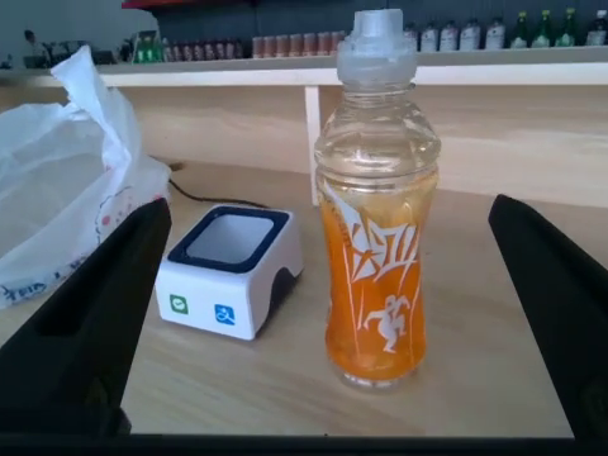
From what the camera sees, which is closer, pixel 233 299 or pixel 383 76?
pixel 383 76

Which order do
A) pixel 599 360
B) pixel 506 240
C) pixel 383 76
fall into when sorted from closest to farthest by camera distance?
pixel 599 360
pixel 506 240
pixel 383 76

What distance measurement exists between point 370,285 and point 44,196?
0.507 meters

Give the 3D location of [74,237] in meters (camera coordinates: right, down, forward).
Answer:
(-0.244, 0.010, 0.438)

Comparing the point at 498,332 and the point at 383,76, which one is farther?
the point at 498,332

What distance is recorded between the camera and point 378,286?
0.239 m

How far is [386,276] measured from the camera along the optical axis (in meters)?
0.238

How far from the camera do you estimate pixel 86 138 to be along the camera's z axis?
1.794 ft

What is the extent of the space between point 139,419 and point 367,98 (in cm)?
27.3

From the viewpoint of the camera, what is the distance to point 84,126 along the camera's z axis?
21.56 inches

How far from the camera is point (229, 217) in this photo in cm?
40.4

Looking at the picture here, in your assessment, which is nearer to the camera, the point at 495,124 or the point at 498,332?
the point at 498,332

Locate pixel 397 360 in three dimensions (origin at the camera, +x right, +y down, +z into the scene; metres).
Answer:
(0.060, 0.085, 0.265)

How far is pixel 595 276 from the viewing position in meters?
0.088

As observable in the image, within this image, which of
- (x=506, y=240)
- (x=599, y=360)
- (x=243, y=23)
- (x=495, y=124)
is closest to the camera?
(x=599, y=360)

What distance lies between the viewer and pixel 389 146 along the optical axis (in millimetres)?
211

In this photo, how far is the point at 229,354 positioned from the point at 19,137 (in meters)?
0.406

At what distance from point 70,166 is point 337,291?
46.3cm

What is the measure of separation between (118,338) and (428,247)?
40.0cm

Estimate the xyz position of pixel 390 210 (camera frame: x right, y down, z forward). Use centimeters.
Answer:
(4.6, -0.9, 21.7)

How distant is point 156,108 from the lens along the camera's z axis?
2.526 ft

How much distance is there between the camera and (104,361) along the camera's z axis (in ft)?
0.269

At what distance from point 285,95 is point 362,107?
42.9 cm
